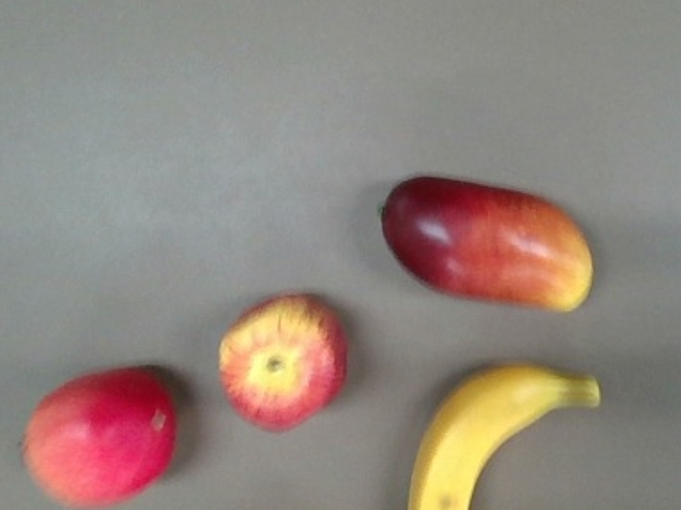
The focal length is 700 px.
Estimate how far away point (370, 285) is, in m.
0.424
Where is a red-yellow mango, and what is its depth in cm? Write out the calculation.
Position in the image: (487, 238)
Endpoints: (382, 225), (592, 260)
Apparent span = √((592 − 382)² + (260 − 225)²) = 213 px
Actual span ≈ 11.8 cm
Distance = focal length × actual span ÷ apparent span = 700 × 11.8 ÷ 213 = 38.8 cm
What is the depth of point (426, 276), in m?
0.380
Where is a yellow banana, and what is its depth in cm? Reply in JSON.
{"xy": [462, 485], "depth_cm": 40.0}
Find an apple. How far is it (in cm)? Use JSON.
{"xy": [279, 358], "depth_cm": 36.4}
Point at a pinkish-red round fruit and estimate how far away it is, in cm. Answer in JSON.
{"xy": [102, 435], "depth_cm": 36.6}
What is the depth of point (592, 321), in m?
0.425
